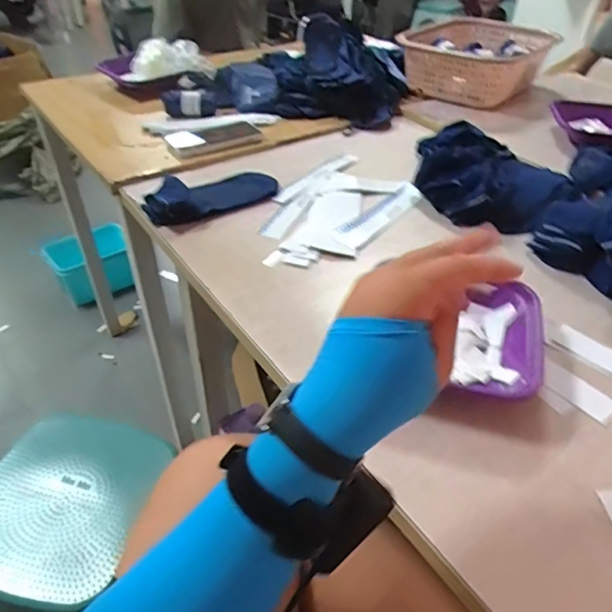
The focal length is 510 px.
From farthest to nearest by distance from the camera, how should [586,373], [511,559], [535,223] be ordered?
[535,223]
[586,373]
[511,559]

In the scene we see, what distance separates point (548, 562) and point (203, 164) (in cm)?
74.1

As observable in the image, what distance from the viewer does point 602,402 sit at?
48.5 centimetres

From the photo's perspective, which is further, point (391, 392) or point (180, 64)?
point (180, 64)

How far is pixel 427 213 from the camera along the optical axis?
76.2cm

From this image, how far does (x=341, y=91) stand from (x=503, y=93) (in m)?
0.342

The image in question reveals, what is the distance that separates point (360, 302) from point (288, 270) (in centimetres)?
34.8

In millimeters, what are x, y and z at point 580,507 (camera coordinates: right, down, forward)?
(219, 161, 406)

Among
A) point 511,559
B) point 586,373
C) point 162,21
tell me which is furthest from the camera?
point 162,21

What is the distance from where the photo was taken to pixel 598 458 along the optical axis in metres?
0.441

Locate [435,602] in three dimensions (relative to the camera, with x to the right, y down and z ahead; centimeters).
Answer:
(11.4, 26.0, 44.5)

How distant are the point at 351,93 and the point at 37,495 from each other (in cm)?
93.1

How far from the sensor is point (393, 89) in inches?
43.16

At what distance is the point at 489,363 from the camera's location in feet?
1.702

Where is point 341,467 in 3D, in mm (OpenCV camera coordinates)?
(21, 96, 303)

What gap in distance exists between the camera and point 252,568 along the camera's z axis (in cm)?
30.5

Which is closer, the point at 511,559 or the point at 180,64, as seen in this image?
the point at 511,559

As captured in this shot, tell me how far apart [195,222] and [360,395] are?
1.659 ft

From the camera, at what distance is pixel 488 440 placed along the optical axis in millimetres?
441

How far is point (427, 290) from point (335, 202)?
49.4cm

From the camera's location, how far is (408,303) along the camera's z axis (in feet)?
0.971

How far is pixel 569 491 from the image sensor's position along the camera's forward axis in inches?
16.43

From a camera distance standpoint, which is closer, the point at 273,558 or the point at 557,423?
the point at 273,558
